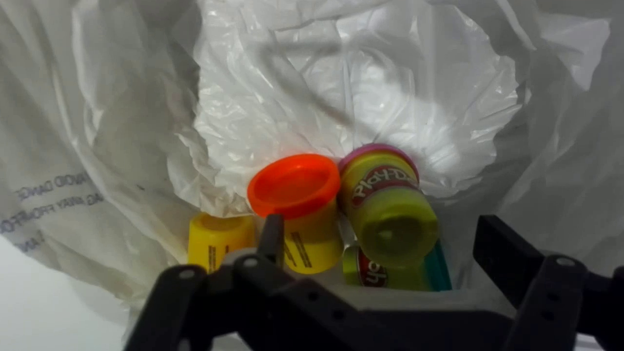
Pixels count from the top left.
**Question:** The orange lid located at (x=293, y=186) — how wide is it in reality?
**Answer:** 48 mm

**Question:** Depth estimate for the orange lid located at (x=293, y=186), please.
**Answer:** 192 mm

